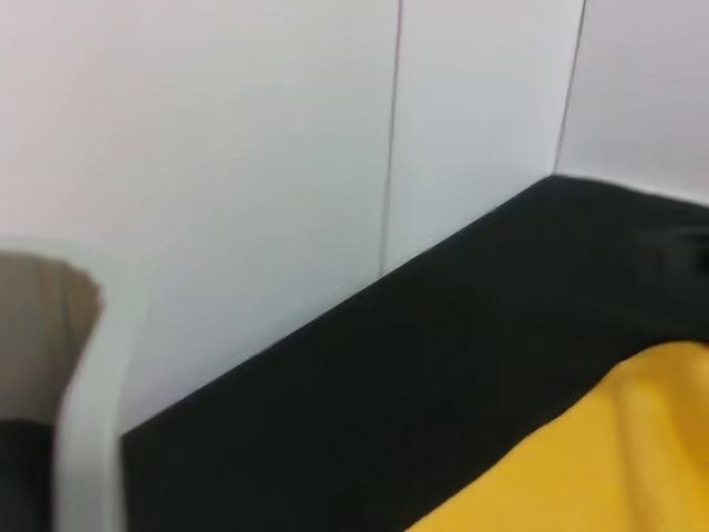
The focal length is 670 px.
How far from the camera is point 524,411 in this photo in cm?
45.6

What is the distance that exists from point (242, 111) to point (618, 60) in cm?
52.7

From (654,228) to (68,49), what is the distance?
0.612m

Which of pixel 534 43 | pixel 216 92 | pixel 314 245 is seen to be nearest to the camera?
pixel 216 92

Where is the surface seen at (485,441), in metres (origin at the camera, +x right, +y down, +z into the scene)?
(0.088, 0.110, 0.430)

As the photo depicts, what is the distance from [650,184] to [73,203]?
677 millimetres

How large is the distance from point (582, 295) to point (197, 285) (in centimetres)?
34.7

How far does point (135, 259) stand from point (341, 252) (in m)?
0.202

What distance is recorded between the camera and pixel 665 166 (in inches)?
30.63

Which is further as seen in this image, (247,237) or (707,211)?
(707,211)

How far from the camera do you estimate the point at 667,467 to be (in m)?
0.425

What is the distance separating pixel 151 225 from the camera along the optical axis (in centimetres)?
36.6

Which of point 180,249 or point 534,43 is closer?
point 180,249

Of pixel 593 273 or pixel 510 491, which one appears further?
pixel 593 273

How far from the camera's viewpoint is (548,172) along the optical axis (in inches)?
32.44

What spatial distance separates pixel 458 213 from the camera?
2.198 ft

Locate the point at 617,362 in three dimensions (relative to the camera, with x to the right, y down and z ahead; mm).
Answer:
(202, 70, 509)

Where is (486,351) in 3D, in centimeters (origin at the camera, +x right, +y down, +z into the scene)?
(10.6, 6.3, 51.3)

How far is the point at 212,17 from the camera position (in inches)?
14.10

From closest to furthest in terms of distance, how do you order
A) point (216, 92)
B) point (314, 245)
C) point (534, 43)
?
point (216, 92) < point (314, 245) < point (534, 43)

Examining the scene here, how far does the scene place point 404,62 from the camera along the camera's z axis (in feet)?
1.696

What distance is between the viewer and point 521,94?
0.699m

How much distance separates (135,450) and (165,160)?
0.593ft
